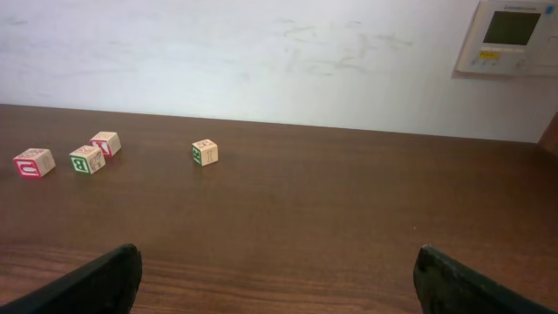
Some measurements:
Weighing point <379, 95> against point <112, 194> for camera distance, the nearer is point <112, 194>.
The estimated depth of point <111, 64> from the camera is 59 cm.
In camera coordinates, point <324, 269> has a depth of 30 cm.
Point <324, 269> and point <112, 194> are 30 cm apart.
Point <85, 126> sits 56 cm from the camera.
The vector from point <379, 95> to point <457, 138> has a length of 21 cm.
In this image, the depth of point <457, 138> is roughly 63 cm.
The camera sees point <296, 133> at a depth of 59 cm.
